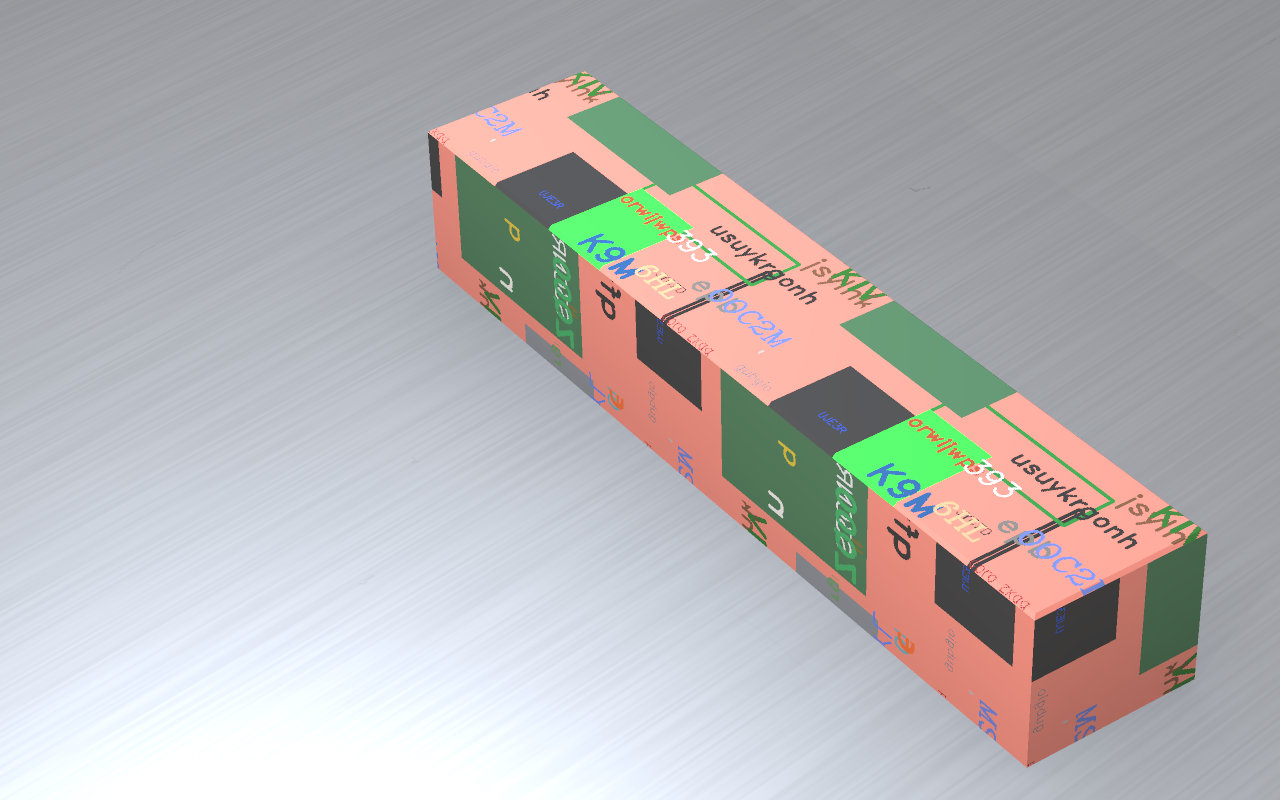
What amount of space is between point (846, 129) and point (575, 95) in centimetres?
8.5

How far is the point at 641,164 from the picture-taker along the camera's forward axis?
778 millimetres

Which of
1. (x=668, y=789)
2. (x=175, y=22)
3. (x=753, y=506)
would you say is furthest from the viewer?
(x=175, y=22)

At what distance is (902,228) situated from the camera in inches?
32.41

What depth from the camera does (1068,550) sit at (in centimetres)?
66.9

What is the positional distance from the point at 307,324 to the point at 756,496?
0.417 ft

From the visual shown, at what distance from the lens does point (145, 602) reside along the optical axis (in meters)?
0.723

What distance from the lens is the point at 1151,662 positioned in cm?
68.3

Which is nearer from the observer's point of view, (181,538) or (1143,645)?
(1143,645)

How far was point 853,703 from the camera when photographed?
0.693 meters

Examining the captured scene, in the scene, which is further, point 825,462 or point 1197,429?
point 1197,429

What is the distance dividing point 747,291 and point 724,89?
5.71 inches

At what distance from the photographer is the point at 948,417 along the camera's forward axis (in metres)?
0.702

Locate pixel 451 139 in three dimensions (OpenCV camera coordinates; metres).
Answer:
(-0.042, -0.057, 0.788)

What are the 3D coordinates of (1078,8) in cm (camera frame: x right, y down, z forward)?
(11.0, -9.9, 90.0)

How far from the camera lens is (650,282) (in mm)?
742

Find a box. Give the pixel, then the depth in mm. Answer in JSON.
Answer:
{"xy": [823, 417], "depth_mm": 703}

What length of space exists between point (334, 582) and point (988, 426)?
137 millimetres
